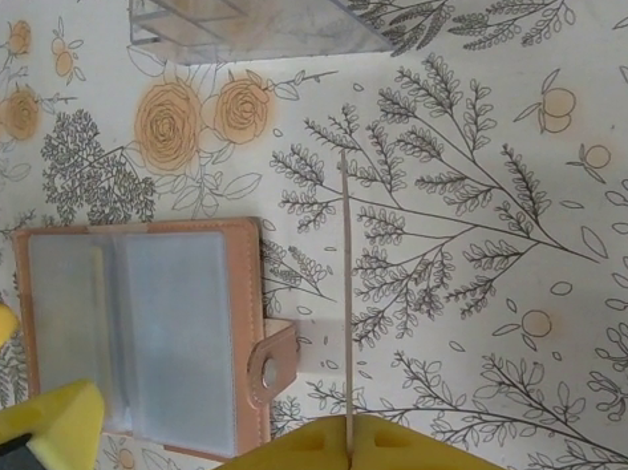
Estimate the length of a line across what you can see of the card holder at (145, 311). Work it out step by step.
Actual size ~ 10.5 cm
Opposite edges: (151, 224), (162, 444)
Size in the image = sqrt((162 - 151)**2 + (444 - 224)**2) = 220 px
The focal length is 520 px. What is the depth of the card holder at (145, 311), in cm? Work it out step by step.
Distance = focal length * actual size / size in the image = 520 * 10.5 / 220 = 24.8 cm
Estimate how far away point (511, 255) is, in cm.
16.9
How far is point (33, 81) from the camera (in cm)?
27.0
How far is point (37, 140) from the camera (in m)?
0.27
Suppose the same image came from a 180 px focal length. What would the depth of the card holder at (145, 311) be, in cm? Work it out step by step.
Distance = focal length * actual size / size in the image = 180 * 10.5 / 220 = 8.6 cm
